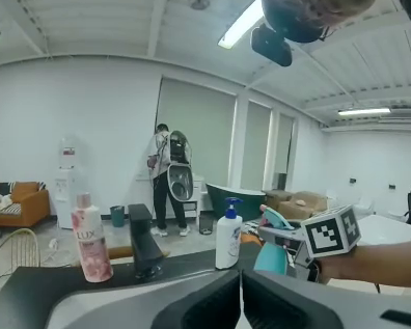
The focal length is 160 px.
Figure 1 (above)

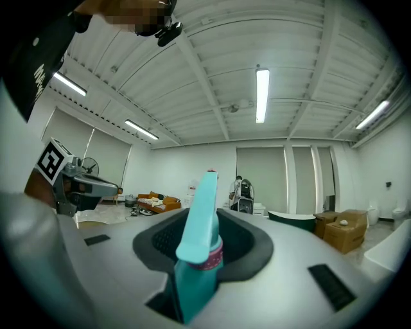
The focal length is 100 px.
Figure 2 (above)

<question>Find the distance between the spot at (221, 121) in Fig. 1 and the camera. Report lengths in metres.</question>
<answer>Approx. 3.18 m.</answer>
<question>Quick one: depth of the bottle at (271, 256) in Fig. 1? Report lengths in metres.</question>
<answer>Approx. 0.28 m.</answer>
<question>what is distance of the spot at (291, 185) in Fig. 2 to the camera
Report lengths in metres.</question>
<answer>Approx. 2.10 m.</answer>
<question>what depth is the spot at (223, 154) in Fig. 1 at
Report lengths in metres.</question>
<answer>Approx. 3.23 m.</answer>
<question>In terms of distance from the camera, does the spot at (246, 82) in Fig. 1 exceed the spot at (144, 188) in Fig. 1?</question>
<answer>Yep.</answer>
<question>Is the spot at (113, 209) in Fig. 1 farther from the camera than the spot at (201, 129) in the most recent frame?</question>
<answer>Nope.</answer>
